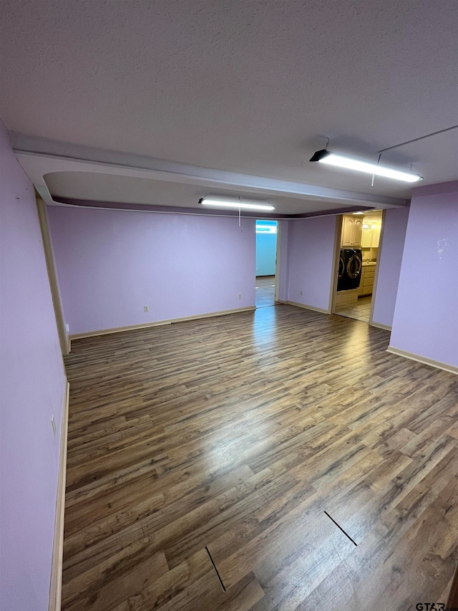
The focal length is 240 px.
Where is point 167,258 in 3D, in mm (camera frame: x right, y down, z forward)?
(-1294, -999, 5176)

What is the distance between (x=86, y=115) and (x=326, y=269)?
555 centimetres

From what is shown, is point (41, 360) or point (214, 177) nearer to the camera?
point (41, 360)

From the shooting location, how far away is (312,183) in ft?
10.3

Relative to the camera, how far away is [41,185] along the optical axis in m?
2.56

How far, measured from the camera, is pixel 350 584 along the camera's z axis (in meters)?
1.24

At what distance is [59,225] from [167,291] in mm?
2195

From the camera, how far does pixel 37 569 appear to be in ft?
3.32

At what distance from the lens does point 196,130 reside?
1.64 meters

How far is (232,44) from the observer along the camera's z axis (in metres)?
0.92

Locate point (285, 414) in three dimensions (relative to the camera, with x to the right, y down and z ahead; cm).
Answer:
(57, 110, 247)

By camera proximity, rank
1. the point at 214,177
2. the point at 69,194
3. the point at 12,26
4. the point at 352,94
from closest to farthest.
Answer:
the point at 12,26 < the point at 352,94 < the point at 214,177 < the point at 69,194

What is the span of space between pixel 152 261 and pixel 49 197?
6.83ft

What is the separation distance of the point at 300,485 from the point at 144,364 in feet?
8.41

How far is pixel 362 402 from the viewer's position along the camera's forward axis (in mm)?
2652

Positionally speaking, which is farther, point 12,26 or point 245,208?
point 245,208

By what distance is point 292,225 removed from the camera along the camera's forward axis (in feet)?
21.9

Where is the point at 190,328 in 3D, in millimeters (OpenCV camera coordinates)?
(-807, 483, 5160)

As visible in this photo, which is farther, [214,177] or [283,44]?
[214,177]

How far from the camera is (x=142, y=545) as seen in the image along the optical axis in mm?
1401

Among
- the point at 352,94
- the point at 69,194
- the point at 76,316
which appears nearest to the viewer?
the point at 352,94

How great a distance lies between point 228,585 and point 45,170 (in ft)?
10.3

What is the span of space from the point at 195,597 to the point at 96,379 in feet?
8.45
